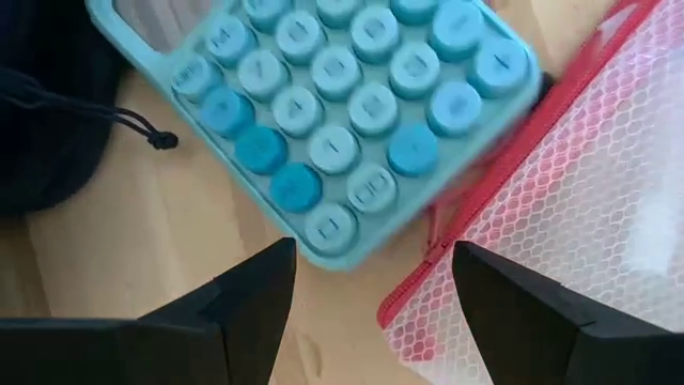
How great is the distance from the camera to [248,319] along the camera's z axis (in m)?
0.063

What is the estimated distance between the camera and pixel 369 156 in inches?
5.47

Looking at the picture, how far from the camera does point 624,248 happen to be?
139mm

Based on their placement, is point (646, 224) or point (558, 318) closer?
point (558, 318)

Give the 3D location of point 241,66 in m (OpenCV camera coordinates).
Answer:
(-0.044, -0.054, 0.145)

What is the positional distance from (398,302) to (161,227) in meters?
0.119

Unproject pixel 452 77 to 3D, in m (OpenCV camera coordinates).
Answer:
(0.042, -0.046, 0.134)

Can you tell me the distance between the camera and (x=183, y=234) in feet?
0.552

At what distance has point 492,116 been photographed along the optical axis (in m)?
0.130

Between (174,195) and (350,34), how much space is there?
0.112 meters

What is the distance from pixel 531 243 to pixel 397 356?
7.5cm

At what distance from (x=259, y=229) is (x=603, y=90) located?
0.516 ft

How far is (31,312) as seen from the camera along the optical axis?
179mm

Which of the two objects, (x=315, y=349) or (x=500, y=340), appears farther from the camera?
(x=315, y=349)

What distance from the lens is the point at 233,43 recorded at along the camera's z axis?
0.145 metres

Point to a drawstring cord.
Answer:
(127, 122)

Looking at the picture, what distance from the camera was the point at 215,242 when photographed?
0.166m
